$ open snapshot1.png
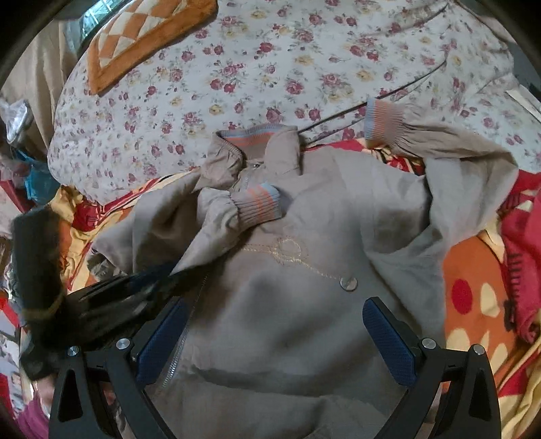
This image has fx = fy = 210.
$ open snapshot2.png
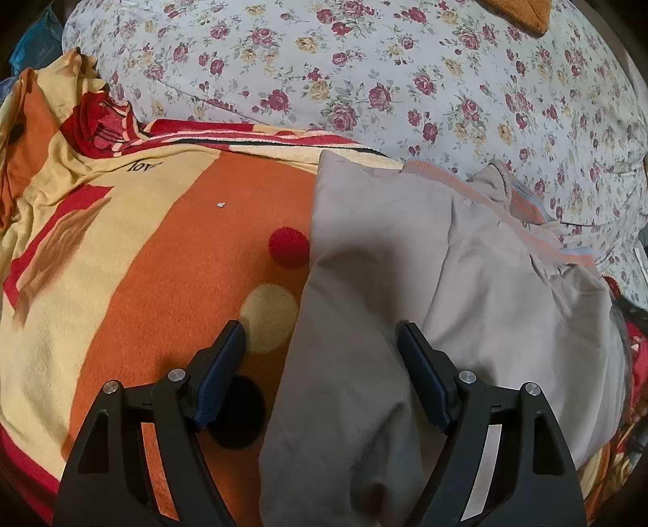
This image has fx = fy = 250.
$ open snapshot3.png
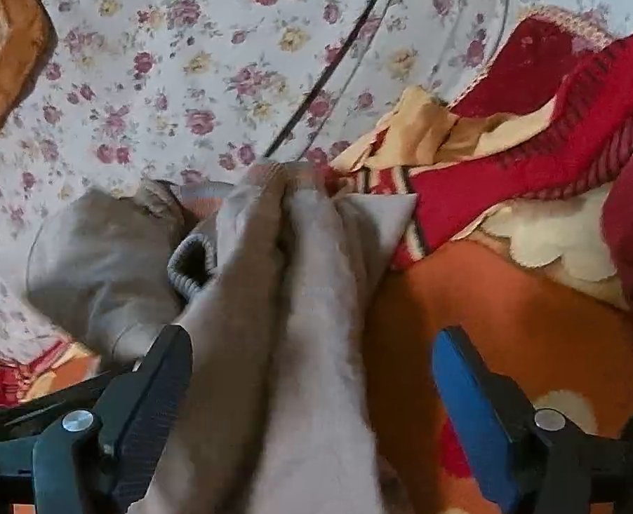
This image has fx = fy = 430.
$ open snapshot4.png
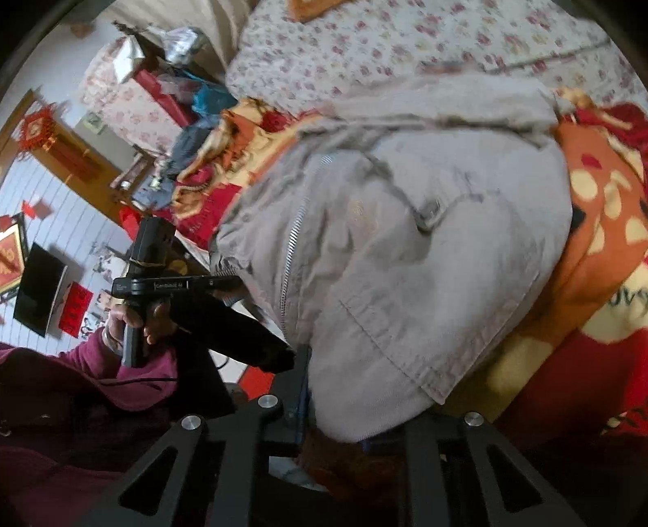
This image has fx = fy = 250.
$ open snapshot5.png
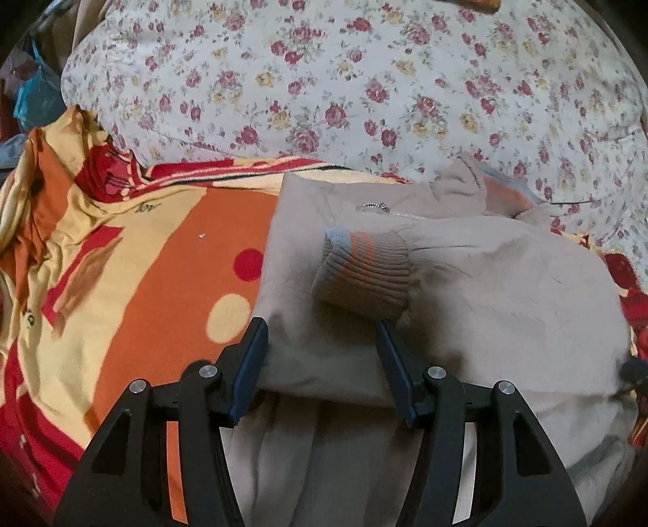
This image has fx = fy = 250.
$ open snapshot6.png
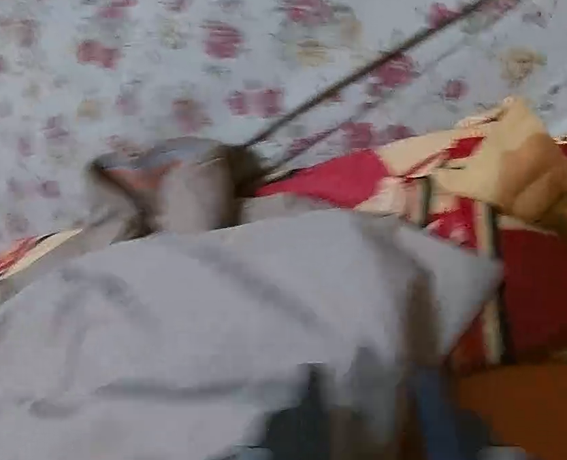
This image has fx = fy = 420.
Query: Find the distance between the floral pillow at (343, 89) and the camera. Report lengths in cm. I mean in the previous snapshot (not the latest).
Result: 24.4
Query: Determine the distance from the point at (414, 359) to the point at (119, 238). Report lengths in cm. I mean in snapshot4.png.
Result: 227.6
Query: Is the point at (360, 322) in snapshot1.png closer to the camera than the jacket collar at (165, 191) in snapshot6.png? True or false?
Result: True.
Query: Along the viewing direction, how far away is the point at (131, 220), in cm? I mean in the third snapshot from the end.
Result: 137.2
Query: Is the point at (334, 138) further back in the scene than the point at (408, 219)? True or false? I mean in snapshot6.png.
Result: True.
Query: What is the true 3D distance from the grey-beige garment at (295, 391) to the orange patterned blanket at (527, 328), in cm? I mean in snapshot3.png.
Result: 11.0
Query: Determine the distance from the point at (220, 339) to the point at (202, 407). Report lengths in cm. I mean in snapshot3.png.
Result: 3.0
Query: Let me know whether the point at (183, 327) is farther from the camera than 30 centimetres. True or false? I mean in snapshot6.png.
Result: False.
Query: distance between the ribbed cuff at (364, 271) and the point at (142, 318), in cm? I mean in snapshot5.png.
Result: 16.8
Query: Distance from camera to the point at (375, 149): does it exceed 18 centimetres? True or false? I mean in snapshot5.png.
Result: True.
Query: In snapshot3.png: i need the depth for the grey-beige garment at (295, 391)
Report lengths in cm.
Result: 17.7
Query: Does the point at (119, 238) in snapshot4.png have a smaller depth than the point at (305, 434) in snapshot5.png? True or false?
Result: False.
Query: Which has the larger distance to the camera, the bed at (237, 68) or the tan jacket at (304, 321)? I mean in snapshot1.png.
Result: bed
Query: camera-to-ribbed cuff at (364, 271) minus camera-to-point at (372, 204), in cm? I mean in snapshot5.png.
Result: -11.0
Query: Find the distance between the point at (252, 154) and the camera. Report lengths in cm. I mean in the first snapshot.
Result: 32.8
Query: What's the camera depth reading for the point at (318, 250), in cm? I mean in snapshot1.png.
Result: 19.5
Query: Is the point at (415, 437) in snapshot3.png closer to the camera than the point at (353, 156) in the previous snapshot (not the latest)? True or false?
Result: True.
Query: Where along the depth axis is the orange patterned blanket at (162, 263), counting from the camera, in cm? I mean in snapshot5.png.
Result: 19.2
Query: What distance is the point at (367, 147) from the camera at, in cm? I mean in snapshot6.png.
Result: 28.1
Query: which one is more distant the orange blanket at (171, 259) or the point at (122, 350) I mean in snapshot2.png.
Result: orange blanket at (171, 259)
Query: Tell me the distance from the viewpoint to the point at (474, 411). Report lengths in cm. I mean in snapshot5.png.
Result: 6.2
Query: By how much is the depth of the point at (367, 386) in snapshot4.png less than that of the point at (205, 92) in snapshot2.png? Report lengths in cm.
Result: 14.8
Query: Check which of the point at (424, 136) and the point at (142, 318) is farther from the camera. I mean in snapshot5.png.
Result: point at (424, 136)
